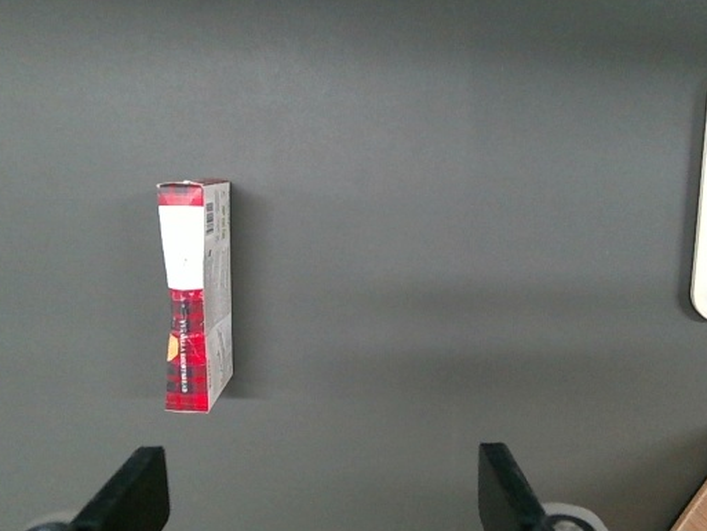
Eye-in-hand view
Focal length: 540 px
What is the distance between the surface at (458, 497) and the red-and-grey carton box at (195, 295), measured point to point, in centimetres? A rough figure will do. Answer "can't see it" if you can't see it.
=> approximately 37 cm
